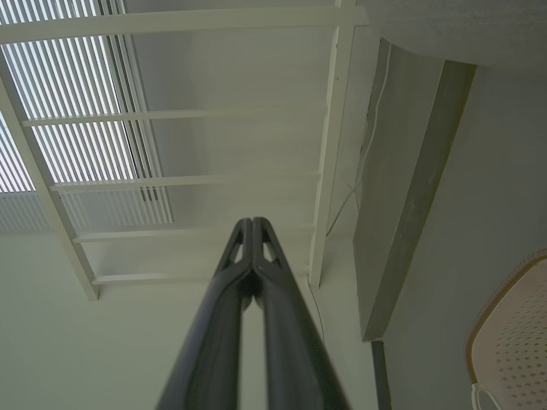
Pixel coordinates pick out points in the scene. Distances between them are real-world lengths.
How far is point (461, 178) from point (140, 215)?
3.089 feet

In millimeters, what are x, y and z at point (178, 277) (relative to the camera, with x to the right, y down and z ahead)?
(-339, 261, 974)

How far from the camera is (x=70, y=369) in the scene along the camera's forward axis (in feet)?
2.901

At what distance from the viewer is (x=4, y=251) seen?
0.961m

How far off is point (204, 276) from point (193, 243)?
13.1 centimetres

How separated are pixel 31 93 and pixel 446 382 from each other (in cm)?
129.4

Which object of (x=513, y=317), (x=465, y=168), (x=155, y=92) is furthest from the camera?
(x=155, y=92)

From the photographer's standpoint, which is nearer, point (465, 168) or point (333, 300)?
point (465, 168)

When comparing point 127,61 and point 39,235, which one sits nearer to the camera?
point 127,61

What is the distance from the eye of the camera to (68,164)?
0.776 meters

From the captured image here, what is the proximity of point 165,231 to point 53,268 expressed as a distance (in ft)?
1.703

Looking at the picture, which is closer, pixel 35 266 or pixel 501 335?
pixel 501 335

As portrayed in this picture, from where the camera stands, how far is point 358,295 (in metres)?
1.066

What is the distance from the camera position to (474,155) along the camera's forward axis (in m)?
0.600

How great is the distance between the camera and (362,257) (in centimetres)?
101.0

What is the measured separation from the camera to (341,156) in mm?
1036

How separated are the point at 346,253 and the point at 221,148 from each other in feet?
2.010

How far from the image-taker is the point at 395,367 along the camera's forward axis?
3.128 ft

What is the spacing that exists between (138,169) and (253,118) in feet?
1.356

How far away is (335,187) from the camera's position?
1.082 meters

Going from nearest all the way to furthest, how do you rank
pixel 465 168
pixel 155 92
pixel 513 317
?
pixel 513 317 → pixel 465 168 → pixel 155 92

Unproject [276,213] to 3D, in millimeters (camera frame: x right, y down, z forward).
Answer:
(10, 32, 1099)

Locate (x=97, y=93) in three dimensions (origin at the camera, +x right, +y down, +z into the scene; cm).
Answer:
(-47.4, -30.5, 70.2)
